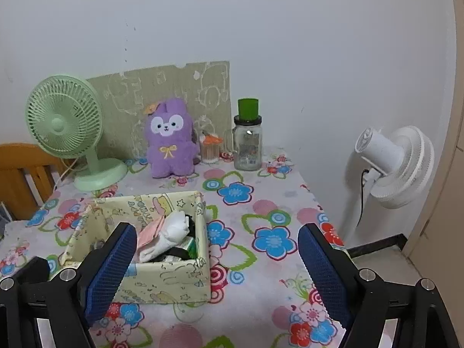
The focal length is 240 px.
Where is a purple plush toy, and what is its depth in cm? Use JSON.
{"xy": [170, 138], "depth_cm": 60.7}
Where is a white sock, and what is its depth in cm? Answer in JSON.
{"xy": [174, 226], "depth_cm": 31.4}
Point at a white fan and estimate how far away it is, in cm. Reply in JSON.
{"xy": [394, 164], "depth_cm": 58.3}
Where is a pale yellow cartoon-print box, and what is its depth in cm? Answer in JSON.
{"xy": [173, 277], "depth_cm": 25.5}
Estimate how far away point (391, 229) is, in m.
1.037
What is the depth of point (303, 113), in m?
0.714
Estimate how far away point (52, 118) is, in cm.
43.7
